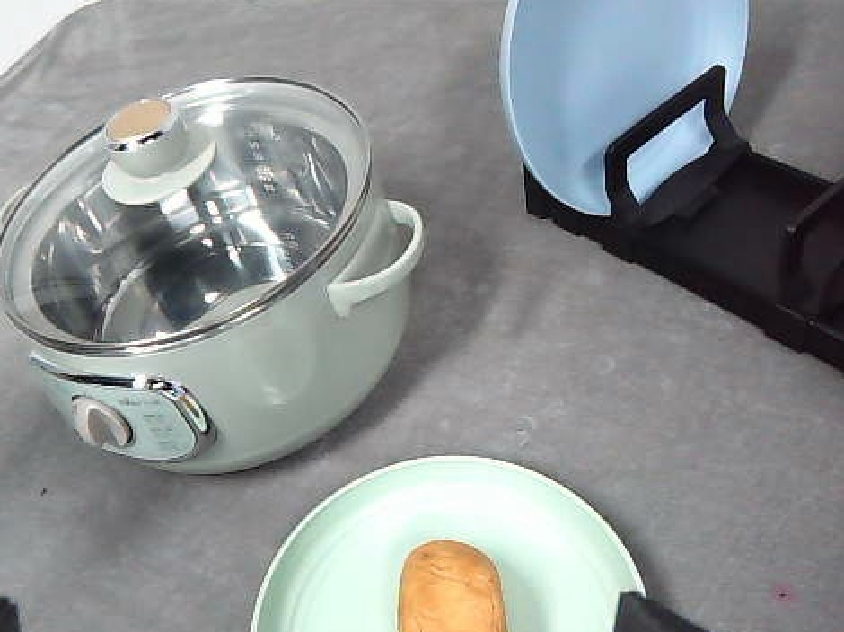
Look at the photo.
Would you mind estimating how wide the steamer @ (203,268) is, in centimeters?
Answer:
22.3 cm.
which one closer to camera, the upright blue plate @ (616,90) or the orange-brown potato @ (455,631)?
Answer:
The orange-brown potato.
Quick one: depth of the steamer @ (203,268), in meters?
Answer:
0.596 m.
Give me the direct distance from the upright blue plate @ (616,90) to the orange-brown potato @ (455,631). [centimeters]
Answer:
38.3 cm.
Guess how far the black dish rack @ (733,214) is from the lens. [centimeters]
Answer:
53.8 cm.
